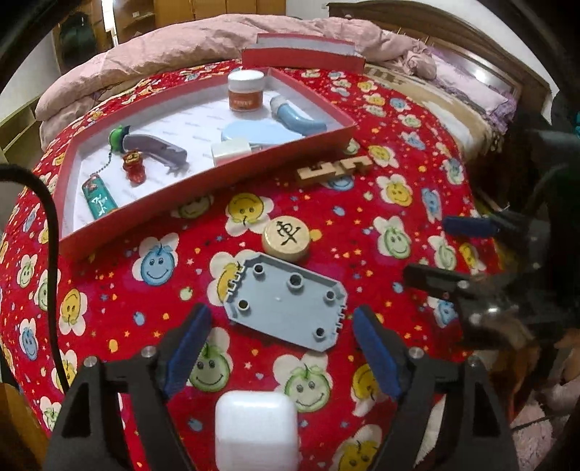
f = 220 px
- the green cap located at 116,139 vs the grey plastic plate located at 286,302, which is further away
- The green cap is the farther one.
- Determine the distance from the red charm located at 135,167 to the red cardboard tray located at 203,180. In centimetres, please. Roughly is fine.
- I get 8 cm.
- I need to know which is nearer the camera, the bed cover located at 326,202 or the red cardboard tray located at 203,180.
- The red cardboard tray is nearer.
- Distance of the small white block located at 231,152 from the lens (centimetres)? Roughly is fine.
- Its depth is about 15 cm.
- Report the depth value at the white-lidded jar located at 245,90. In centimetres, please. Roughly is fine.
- Estimated at 20 cm.
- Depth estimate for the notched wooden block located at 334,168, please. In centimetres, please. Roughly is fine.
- 17 cm or so.
